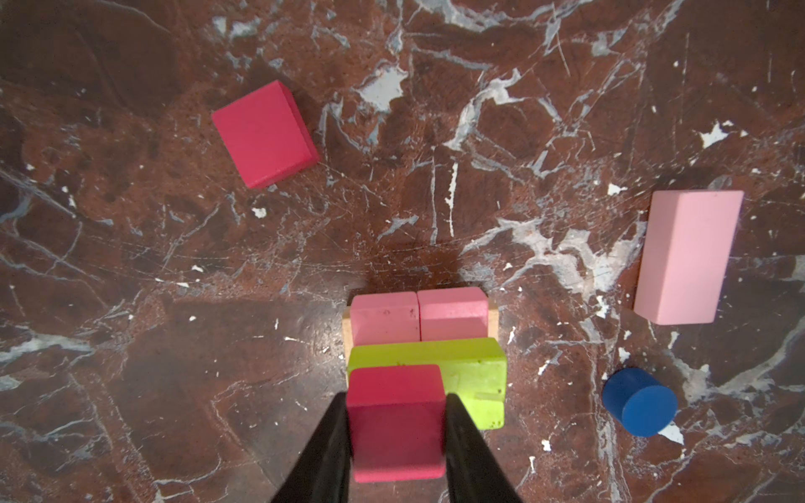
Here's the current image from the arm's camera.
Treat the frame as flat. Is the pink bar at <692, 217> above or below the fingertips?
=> above
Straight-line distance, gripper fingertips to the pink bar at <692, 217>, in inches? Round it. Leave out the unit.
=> 6
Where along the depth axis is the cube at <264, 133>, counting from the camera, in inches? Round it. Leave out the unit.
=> 4
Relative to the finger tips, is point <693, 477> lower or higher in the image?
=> lower
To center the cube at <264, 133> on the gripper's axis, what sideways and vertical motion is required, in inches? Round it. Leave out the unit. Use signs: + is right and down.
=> [-2, -3]
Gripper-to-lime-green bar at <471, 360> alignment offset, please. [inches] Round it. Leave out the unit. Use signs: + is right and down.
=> [1, 0]
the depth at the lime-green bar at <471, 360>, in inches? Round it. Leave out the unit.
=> 4
